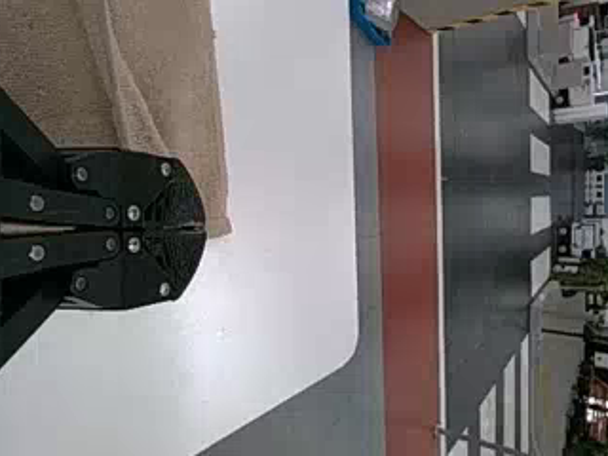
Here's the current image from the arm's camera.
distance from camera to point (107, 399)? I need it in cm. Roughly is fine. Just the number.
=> 31
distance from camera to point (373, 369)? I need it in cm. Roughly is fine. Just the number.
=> 222
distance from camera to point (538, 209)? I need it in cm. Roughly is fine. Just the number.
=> 615
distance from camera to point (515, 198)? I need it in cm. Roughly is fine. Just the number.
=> 498
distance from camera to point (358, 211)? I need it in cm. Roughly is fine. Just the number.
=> 208
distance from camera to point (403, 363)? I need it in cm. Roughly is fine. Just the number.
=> 253
